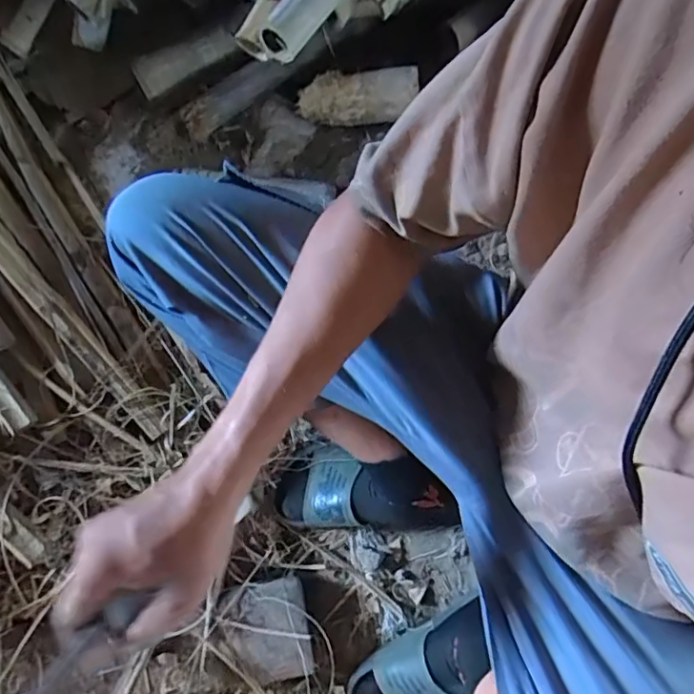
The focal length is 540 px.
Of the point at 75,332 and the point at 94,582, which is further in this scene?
the point at 75,332

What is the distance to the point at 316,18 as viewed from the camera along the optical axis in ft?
2.198

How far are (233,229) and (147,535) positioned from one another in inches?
10.89

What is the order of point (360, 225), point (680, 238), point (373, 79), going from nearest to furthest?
point (680, 238)
point (360, 225)
point (373, 79)

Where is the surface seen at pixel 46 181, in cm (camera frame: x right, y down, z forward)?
(-49.8, -27.4, 88.9)

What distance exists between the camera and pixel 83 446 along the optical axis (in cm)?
76.4

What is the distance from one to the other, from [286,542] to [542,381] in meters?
0.507

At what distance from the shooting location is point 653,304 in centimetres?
24.9

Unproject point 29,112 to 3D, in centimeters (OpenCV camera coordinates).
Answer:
(-56.0, -41.4, 94.5)

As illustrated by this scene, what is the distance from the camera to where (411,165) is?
36.1 cm

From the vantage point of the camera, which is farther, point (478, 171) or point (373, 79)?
point (373, 79)

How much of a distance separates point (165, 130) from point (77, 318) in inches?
13.35

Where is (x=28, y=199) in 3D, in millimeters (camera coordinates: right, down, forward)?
(-499, -230, 839)

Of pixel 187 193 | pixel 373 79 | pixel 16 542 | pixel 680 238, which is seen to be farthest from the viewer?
pixel 373 79

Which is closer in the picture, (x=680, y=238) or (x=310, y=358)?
(x=680, y=238)

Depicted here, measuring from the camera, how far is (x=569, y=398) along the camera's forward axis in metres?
0.374

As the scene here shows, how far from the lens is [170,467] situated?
734mm

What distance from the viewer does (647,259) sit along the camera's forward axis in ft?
0.809

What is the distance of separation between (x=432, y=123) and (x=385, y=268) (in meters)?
0.115

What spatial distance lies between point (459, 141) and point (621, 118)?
0.333 feet

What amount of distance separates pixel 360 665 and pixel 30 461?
1.698ft

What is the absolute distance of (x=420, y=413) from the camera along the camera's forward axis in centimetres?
49.4

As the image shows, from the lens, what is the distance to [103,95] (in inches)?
37.75
